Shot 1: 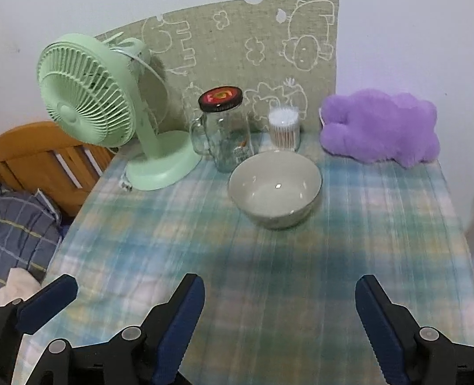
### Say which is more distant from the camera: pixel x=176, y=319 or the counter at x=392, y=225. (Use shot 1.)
the counter at x=392, y=225

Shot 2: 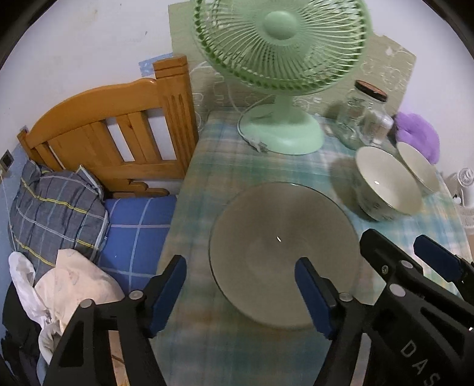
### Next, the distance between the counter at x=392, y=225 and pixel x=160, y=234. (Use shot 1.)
0.353 meters

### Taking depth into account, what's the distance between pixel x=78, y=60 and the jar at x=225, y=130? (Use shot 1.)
0.249 meters

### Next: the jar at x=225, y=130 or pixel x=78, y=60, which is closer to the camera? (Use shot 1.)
pixel x=78, y=60

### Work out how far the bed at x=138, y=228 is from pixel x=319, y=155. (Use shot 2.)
0.542 meters

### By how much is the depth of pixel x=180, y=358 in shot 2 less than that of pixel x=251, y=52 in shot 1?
0.324 meters

